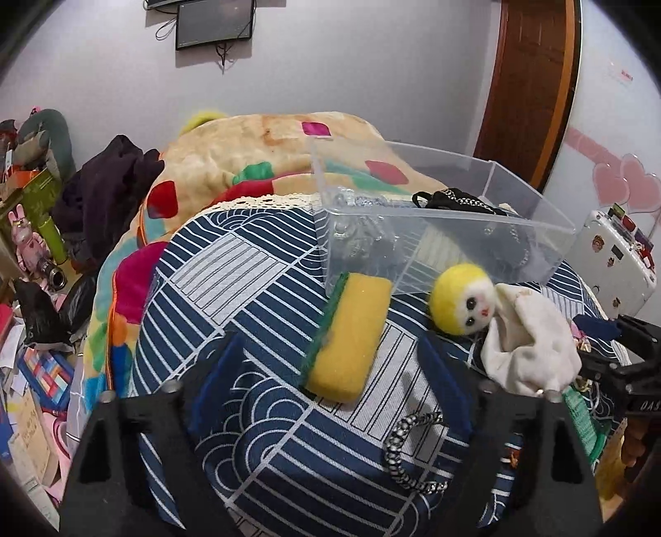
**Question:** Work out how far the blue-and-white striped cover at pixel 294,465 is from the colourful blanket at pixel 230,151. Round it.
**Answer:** Approx. 63cm

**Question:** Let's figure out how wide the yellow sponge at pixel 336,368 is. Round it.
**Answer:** Approx. 3cm

